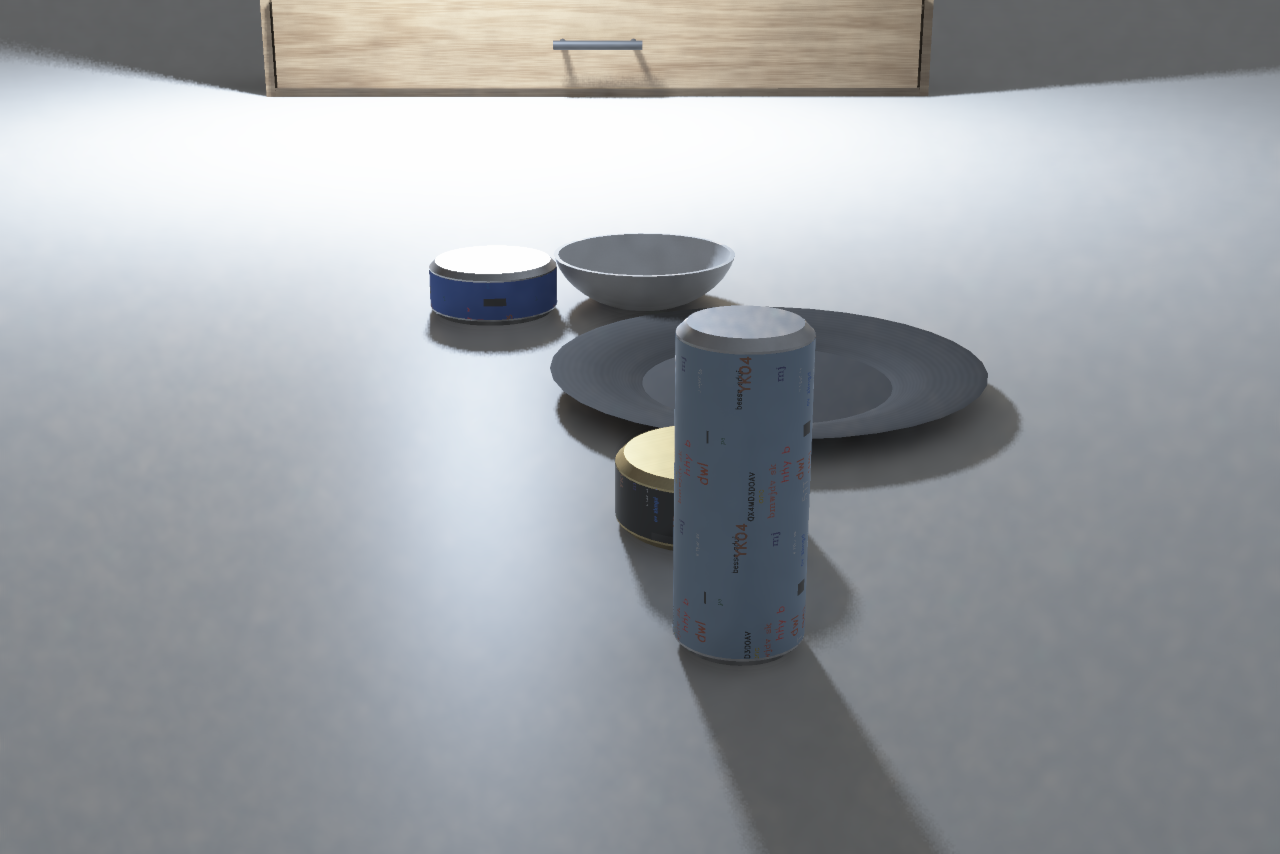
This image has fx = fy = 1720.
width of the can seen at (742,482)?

Approx. 5.2cm

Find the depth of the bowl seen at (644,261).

Approx. 122.1cm

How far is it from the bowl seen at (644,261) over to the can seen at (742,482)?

Approx. 59.5cm

